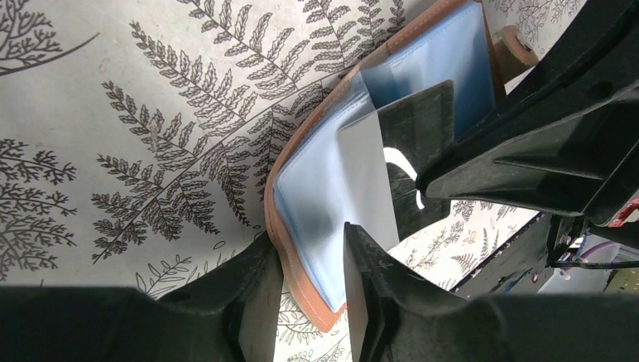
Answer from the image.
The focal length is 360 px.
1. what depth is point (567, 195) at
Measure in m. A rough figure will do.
0.17
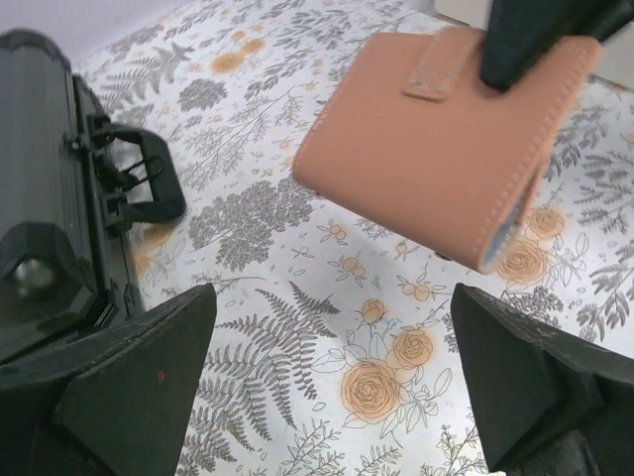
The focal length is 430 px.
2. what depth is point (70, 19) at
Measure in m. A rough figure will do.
0.58
